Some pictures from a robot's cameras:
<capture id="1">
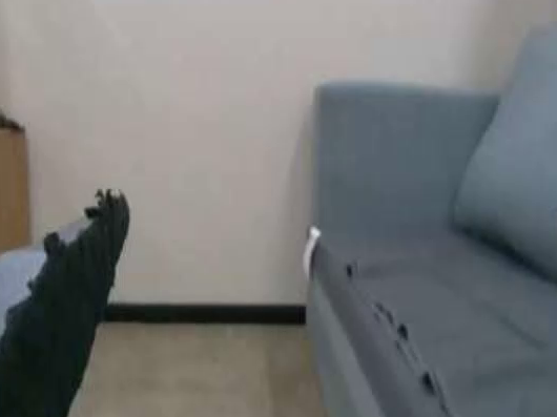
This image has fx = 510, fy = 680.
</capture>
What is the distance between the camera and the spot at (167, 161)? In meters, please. 1.53
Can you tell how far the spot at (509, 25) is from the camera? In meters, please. 1.54
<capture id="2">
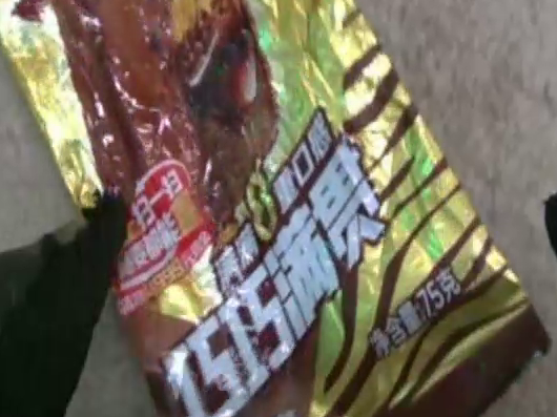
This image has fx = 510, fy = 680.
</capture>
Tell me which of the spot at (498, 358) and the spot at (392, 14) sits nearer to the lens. spot at (498, 358)
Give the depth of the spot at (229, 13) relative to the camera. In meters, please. 0.12
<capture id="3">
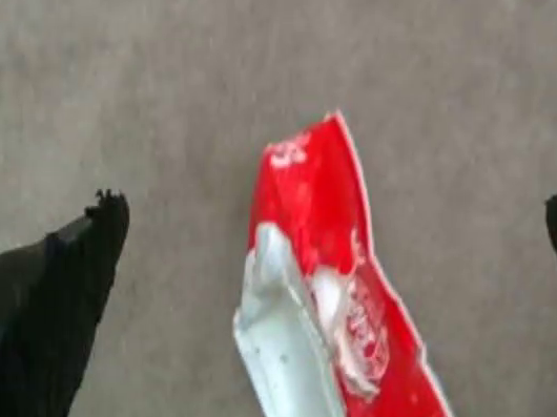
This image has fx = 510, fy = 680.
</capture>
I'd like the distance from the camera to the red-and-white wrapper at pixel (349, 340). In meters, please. 0.24
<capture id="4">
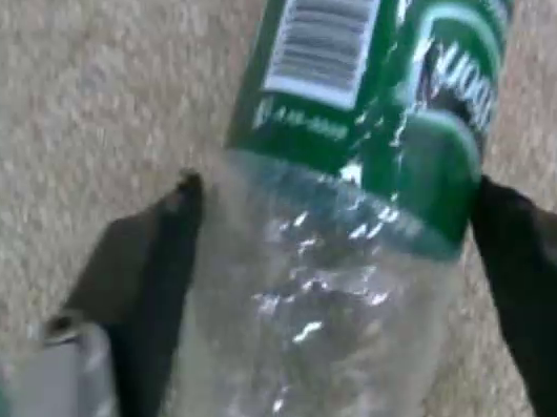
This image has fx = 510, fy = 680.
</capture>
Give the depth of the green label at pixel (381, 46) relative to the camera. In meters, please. 0.10
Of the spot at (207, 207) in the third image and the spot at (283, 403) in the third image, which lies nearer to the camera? spot at (283, 403) in the third image
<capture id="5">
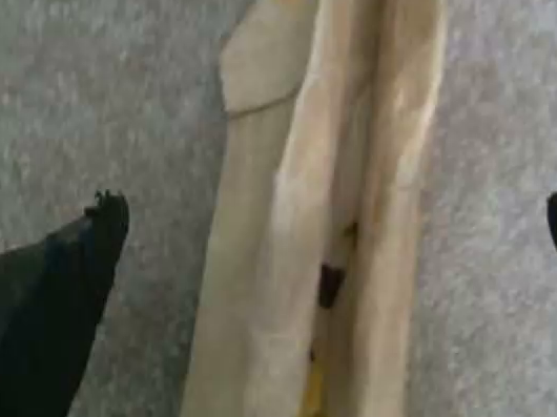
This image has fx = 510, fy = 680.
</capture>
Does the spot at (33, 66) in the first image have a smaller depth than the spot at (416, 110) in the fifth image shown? No
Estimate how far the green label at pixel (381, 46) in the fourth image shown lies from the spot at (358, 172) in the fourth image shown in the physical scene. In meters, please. 0.02
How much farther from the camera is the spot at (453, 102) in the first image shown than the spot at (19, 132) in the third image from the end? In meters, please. 1.12
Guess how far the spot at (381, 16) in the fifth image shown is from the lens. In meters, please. 0.15
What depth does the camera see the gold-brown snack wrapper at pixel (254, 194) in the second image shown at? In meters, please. 0.12
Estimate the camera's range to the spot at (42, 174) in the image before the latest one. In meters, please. 0.14
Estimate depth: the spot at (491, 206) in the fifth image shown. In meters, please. 0.20
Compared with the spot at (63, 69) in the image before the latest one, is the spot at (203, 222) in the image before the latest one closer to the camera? Yes
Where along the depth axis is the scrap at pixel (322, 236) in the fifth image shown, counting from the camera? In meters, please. 0.12
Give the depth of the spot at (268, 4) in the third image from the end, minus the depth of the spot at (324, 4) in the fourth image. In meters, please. 0.21
